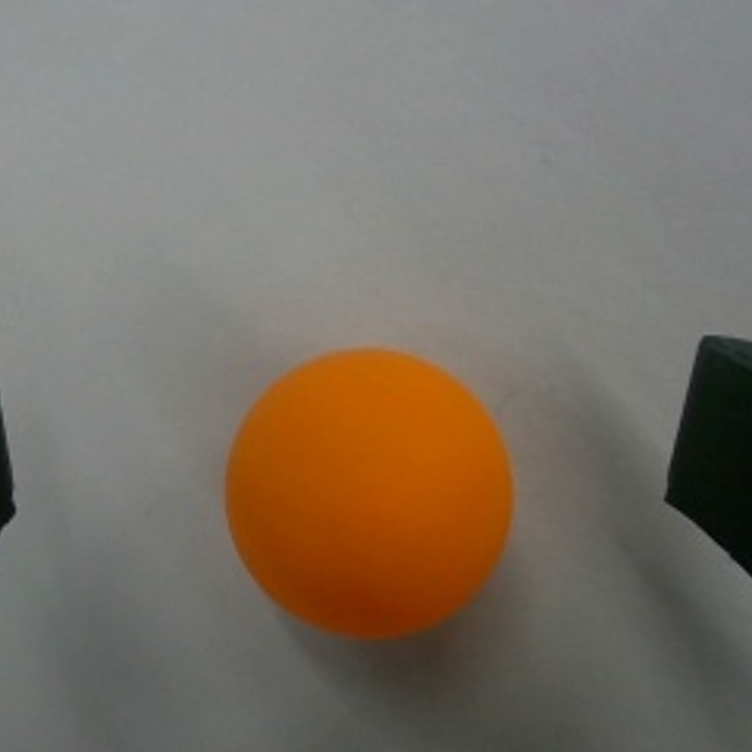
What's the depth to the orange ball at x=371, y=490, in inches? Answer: Roughly 3.5 inches.
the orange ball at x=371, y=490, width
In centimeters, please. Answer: Roughly 3.9 centimeters.
